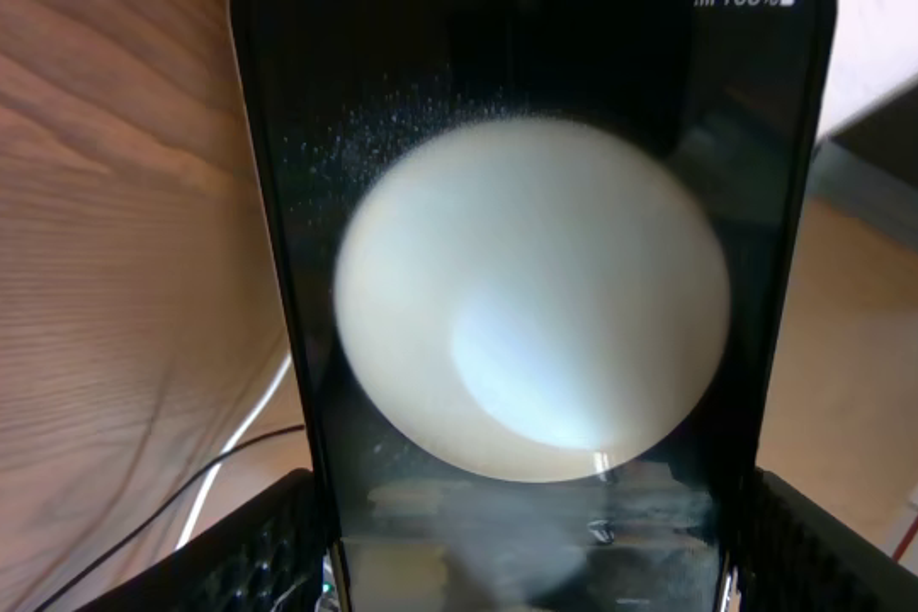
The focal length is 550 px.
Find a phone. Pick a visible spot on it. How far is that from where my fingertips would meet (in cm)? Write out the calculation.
Where the fingertips would meet: pixel (530, 502), depth ~ 9.5 cm
Phone: pixel (692, 75), depth ~ 6.8 cm
Forward = object depth - fingertip depth = 6.8 - 9.5 = -2.7 cm
Right of the fingertips ~ 2.0 cm
Down from the fingertips ~ -6.2 cm
Straight-line distance = sqrt(forward**2 + right**2 + down**2) = sqrt((-2.7)**2 + 2.0**2 + (-6.2)**2) = 7.1 cm
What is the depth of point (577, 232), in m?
0.075
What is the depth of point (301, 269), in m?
0.077
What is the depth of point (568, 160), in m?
0.072
